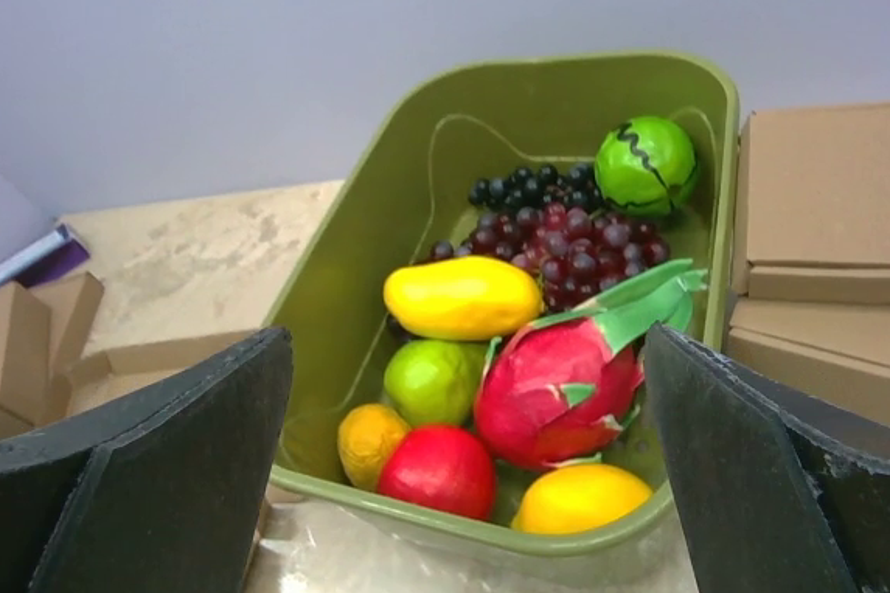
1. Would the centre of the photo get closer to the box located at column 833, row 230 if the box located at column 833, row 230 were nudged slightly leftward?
yes
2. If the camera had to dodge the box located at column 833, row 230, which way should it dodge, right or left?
left
